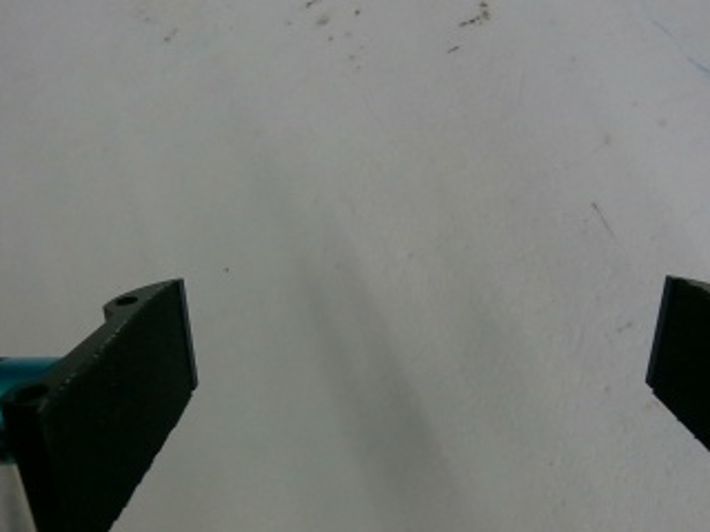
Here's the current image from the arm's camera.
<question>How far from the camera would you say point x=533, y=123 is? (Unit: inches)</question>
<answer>Around 7 inches</answer>
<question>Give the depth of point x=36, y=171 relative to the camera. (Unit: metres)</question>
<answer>Around 0.20 metres</answer>
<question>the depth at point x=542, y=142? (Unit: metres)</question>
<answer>Around 0.18 metres</answer>
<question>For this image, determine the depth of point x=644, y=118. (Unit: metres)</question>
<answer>Around 0.18 metres</answer>
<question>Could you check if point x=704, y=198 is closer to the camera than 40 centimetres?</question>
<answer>Yes</answer>
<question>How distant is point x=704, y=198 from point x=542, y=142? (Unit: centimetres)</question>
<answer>Around 6 centimetres</answer>
